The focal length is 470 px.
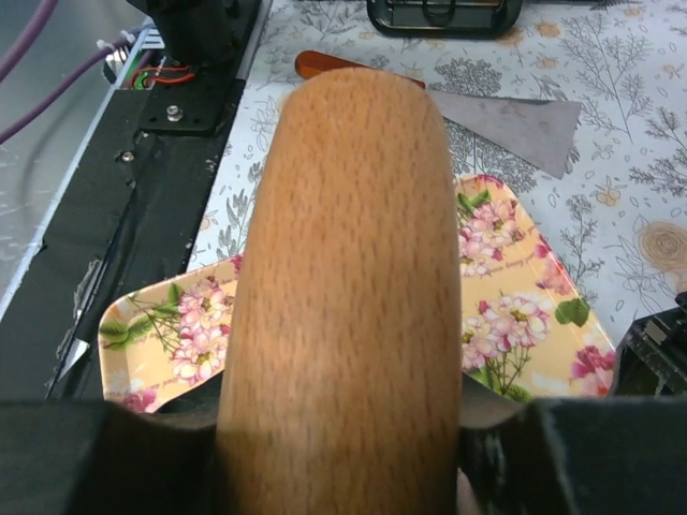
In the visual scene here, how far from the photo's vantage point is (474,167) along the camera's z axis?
35.9 centimetres

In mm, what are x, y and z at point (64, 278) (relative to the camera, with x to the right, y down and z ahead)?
(-204, 15, 338)

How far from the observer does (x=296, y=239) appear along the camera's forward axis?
6.1 cm

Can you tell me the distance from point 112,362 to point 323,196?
0.285m

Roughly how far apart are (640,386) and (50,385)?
13.66 inches

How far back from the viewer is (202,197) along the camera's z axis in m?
0.367

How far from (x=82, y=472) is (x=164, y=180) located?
37.9cm

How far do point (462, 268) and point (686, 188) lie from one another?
0.589 ft

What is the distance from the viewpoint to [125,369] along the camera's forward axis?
301mm

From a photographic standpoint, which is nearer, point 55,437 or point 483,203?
point 55,437

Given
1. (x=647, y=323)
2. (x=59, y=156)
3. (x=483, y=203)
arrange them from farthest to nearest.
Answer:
(x=59, y=156) → (x=483, y=203) → (x=647, y=323)

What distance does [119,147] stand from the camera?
0.396 meters

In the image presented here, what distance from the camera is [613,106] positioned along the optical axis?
377 millimetres

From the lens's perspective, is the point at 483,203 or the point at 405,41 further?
the point at 405,41

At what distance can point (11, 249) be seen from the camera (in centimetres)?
35.6

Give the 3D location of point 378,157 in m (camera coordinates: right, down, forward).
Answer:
(0.005, -0.014, 0.065)

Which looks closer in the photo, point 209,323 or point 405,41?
point 209,323

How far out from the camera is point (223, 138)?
395mm

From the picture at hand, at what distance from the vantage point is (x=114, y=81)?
0.441m

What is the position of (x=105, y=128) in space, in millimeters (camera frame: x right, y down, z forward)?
(-209, -114, 408)

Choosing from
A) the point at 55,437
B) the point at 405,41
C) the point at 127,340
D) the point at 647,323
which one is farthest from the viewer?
the point at 405,41

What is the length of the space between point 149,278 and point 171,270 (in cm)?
1.6

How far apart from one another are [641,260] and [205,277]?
11.72 inches
